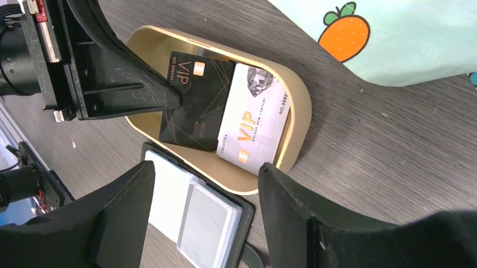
Along the approach vector, what's the offset from the TCP to the tan tray @ (154, 41)?
16.7 cm
How far off is the card holder @ (243, 252) from the hand's fingertips?
16.7 cm
The tan tray @ (154, 41) sideways from the fingers: how far?
left: 5.1 cm
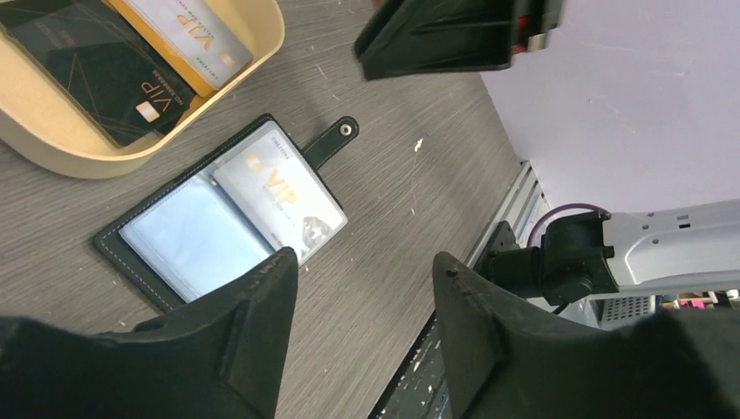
Along the approach vector, what's the offset from the TCP to the dark card @ (91, 51)?
12.1 cm
How far off is the tan tray @ (52, 148) from the hand's fingertips?
14.5 cm
The silver credit card @ (265, 176) sideways from the fingers: how far?
left: 6.9 cm
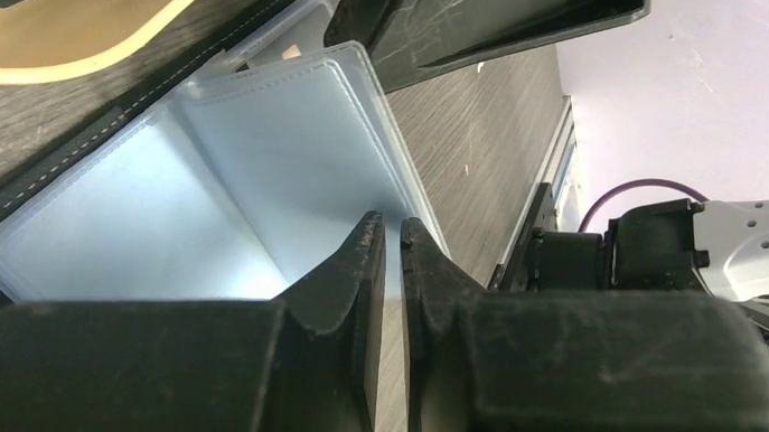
How far off is the tan tray @ (50, 39) from the hand's fingertips?
9.6 cm
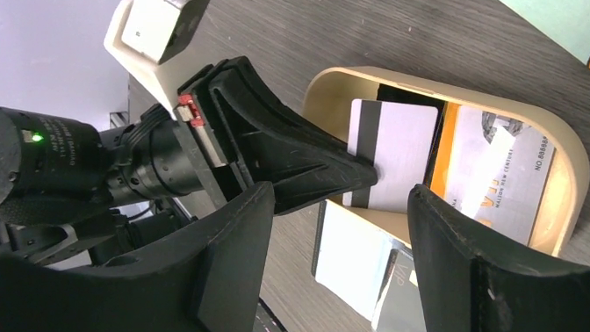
How far off is the tan tray @ (343, 84) from the hand's fingertips?
15.3 cm
